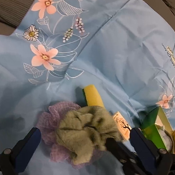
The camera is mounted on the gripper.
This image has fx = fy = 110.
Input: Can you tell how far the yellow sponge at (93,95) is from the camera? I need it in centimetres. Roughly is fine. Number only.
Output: 21
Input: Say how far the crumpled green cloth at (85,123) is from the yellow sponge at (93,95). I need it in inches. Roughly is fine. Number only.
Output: 3
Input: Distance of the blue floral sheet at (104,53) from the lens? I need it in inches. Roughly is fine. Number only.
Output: 13
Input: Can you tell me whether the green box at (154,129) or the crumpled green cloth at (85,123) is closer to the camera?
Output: crumpled green cloth
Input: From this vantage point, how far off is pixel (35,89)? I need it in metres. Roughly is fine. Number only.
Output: 0.19
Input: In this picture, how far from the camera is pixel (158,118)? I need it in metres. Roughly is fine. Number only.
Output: 0.40
